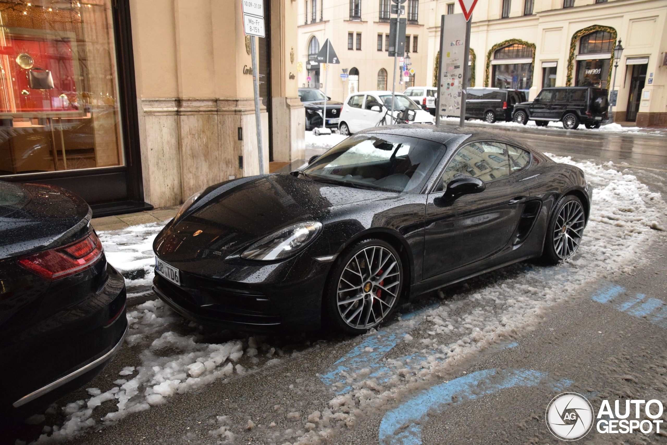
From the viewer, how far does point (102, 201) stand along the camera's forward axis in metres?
7.21

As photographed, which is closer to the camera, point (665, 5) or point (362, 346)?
point (362, 346)

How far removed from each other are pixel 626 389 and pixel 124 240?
16.1 ft

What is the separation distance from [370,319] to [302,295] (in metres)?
0.69

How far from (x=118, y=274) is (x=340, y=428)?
4.93 feet

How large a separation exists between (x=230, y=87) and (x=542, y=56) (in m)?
34.1

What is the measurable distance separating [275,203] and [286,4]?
8.33 metres

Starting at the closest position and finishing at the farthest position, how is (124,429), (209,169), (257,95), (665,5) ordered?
(124,429)
(257,95)
(209,169)
(665,5)

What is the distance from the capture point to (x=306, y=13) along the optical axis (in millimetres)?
67875

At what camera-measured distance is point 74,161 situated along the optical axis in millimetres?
7035

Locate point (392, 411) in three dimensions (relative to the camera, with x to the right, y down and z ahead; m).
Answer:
(0.32, 1.02, 2.79)

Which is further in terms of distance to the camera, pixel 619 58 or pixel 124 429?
pixel 619 58

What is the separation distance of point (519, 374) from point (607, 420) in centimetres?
54

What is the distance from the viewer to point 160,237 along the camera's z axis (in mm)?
3891

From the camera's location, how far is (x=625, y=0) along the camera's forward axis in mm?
30469

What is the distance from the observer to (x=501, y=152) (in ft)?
15.7

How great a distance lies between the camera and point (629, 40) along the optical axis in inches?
1191

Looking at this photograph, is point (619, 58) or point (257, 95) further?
point (619, 58)

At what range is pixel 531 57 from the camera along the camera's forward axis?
37438mm

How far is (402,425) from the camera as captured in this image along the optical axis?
2682 millimetres

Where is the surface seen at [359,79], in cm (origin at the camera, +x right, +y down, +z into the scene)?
(317, -1768, 6388)

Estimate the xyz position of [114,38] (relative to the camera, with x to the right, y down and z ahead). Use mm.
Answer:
(-3003, -2525, 7105)

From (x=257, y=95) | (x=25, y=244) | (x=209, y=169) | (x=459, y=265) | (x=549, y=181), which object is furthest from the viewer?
(x=209, y=169)
